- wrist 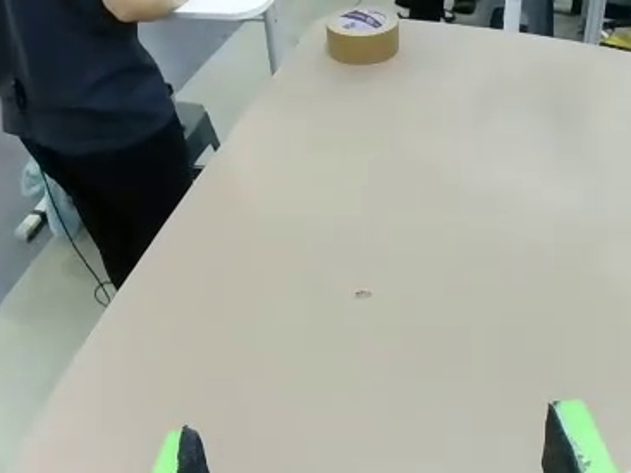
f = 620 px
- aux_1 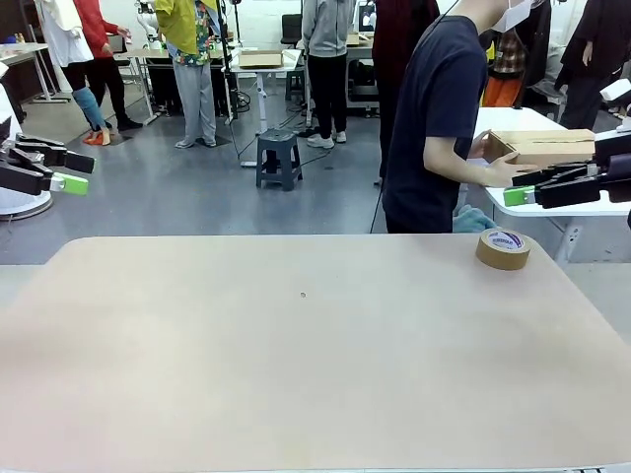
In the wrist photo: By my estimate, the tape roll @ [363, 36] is 866 millimetres from the camera.
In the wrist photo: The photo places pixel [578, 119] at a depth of 766 millimetres.
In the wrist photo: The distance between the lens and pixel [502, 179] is 688 millimetres.
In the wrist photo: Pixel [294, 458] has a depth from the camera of 472 millimetres.
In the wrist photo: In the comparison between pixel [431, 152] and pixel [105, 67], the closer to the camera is pixel [431, 152].
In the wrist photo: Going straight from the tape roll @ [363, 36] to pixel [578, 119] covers 325 millimetres.
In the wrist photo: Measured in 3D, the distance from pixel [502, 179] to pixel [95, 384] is 486 millimetres.
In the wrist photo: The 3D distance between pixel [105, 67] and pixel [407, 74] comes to 461 millimetres.
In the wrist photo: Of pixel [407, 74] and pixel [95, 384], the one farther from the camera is pixel [407, 74].
